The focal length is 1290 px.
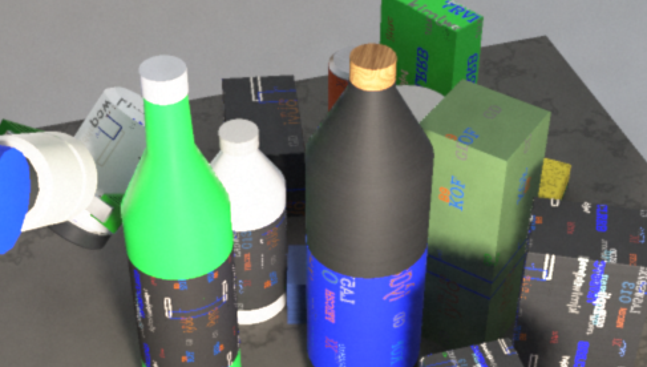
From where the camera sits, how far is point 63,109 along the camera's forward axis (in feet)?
8.446

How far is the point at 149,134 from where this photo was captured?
85.4 centimetres

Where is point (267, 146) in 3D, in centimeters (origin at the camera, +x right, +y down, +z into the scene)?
(-4.9, -3.2, 113.4)

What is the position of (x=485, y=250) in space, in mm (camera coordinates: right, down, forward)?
(122, 50, 963)

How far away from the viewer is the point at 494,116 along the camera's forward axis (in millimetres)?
942

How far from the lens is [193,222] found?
2.879 ft

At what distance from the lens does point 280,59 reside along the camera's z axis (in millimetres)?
2711

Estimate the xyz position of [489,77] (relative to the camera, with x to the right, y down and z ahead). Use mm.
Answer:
(174, -111, 1344)

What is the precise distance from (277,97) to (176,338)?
0.320 meters

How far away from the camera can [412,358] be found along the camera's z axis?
976 mm

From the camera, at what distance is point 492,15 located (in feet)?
9.337

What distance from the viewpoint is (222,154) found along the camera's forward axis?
0.996 m

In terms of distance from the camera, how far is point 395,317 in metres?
0.926

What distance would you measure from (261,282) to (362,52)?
283 mm
